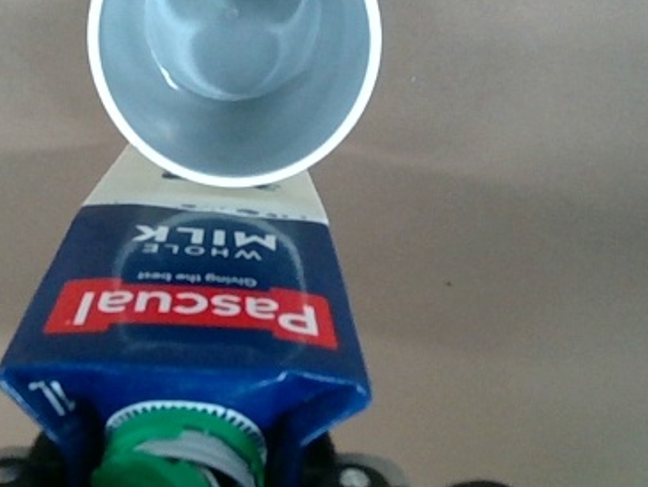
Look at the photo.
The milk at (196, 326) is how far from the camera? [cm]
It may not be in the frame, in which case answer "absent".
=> 13.4 cm
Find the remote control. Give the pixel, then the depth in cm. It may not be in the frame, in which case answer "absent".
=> absent
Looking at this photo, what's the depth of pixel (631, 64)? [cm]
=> 30.0 cm
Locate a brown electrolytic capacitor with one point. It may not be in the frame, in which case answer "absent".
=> absent
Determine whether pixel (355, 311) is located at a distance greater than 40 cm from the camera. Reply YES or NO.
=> NO
